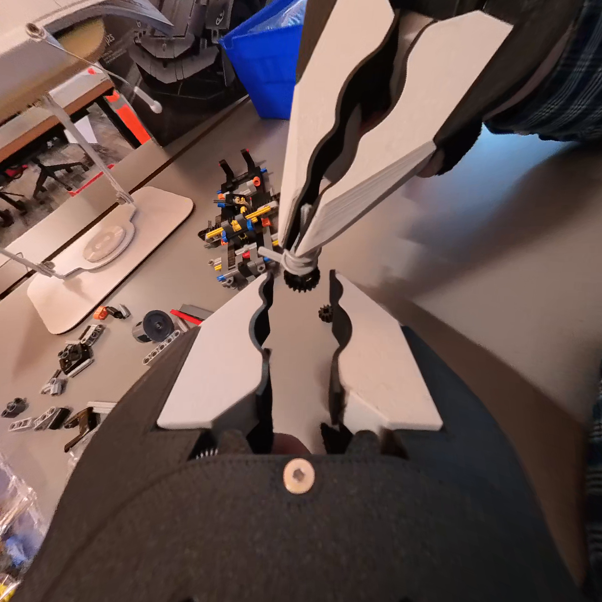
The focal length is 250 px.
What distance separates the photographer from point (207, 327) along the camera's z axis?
93mm

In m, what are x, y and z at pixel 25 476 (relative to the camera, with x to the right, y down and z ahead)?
(-0.217, 0.138, 0.199)

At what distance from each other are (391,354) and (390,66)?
117 mm

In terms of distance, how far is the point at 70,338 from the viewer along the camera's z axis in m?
0.273

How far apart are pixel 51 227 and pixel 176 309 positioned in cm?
40.5

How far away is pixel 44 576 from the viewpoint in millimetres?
41

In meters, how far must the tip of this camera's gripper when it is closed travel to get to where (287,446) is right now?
0.106

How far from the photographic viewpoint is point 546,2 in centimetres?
7.9

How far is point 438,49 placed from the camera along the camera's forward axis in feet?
0.286

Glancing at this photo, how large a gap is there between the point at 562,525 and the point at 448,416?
0.111 meters

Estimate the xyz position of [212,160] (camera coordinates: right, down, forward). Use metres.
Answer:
(-0.139, -0.221, 0.397)

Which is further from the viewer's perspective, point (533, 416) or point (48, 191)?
point (48, 191)

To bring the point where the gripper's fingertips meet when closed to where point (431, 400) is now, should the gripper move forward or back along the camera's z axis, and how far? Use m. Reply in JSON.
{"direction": "back", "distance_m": 0.084}

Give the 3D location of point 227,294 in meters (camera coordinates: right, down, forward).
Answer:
(-0.069, -0.006, 0.238)

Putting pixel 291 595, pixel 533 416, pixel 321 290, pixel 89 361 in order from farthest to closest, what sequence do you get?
pixel 89 361
pixel 321 290
pixel 533 416
pixel 291 595

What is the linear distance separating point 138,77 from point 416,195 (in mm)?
497

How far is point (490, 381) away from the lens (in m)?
0.143

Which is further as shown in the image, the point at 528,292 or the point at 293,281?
the point at 528,292

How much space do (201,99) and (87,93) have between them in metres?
1.263

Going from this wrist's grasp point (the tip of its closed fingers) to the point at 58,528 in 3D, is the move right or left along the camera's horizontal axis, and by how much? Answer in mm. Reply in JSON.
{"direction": "left", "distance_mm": 44}

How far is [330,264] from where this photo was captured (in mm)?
220

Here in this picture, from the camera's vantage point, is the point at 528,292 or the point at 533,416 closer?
the point at 533,416

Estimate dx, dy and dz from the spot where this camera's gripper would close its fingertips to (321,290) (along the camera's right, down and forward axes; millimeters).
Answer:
(17, 7, 57)

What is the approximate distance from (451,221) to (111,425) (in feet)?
0.792

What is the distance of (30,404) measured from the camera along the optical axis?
0.783 feet

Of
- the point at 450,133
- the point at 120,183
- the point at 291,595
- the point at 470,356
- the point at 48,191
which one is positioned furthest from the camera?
the point at 48,191

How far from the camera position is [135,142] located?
1639mm
